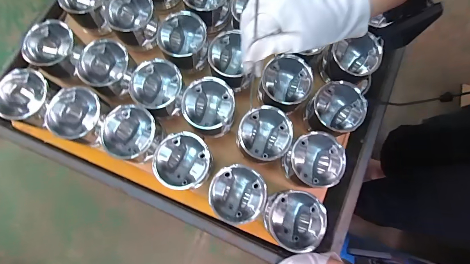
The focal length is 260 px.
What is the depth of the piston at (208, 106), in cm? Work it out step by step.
Edge pixels: (208, 76), (208, 136)
Actual span ≈ 11.1 cm
Apparent span = 136 − 76 = 60 px
Distance = focal length × actual span ÷ apparent span = 260 × 11.1 ÷ 60 = 48.1 cm
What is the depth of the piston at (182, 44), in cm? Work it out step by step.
Edge pixels: (182, 10), (182, 70)
Actual span ≈ 11.9 cm
Apparent span = 70 − 10 = 60 px
Distance = focal length × actual span ÷ apparent span = 260 × 11.9 ÷ 60 = 51.6 cm
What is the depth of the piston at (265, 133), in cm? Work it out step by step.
Edge pixels: (237, 133), (293, 133)
Actual span ≈ 10.3 cm
Apparent span = 293 − 237 = 56 px
Distance = focal length × actual span ÷ apparent span = 260 × 10.3 ÷ 56 = 47.8 cm
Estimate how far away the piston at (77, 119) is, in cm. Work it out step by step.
Edge pixels: (48, 104), (101, 121)
Actual span ≈ 10.1 cm
Apparent span = √((101 − 48)² + (121 − 104)²) = 56 px
Distance = focal length × actual span ÷ apparent span = 260 × 10.1 ÷ 56 = 46.9 cm
